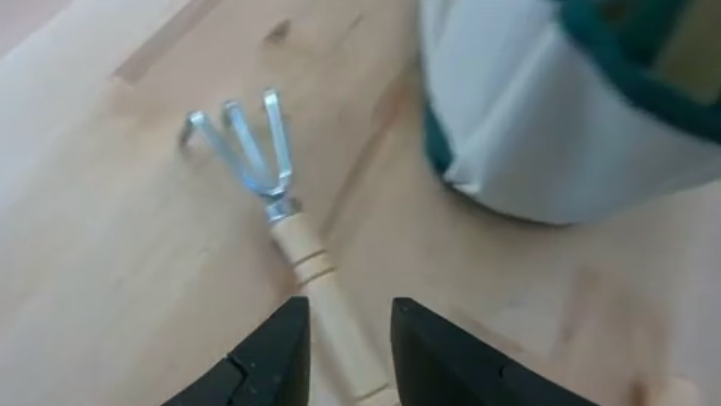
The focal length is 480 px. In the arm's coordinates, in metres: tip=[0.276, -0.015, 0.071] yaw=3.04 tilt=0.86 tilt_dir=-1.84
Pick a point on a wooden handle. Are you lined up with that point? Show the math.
Wooden handle: at (372, 393)
Going straight down, the gripper lands at: (301, 380)
Gap right in the picture ~ 0.021 m
Gap up in the picture ~ -0.007 m
Picture right, in the arm's axes = (cos(yaw), sin(yaw)) = (cos(3.04), sin(3.04)) = (-0.995, 0.101)
Picture up, in the arm's axes = (-sin(yaw), cos(yaw)) = (-0.101, -0.995)
Move = gap right * picture right + gap up * picture up = 0.021 * (-0.995, 0.101) + (-0.007) * (-0.101, -0.995) = (-0.020, 0.009) m
New position = tip + move = (0.276, -0.015) + (-0.020, 0.009) = (0.256, -0.006) m
Distance to move = sqrt((-0.020)**2 + 0.009**2) = 0.022 m
Lined up (within 0.02 m)? 0.022 >= 0.02, so no
